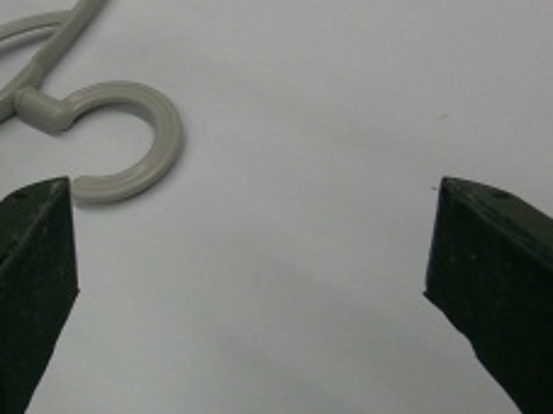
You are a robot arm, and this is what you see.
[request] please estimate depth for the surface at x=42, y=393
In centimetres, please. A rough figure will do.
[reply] 16 centimetres from the camera.
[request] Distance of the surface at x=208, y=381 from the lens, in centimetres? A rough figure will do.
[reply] Approximately 17 centimetres.
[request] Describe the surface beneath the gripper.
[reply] It is a plain, pale whitish-grey surface with a few tiny specks.
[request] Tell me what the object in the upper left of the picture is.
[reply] It is a grey plastic hanger with a curved hook, only partly in view.
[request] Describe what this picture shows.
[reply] A grey hanger with a curved hook lies partly in view on a plain pale surface, with two dark gripper fingers at the left and right edges.
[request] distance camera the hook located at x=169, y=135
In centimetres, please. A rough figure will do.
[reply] The hook located at x=169, y=135 sits about 22 centimetres away.
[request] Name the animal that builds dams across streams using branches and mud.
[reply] The beaver builds dams from branches and mud.
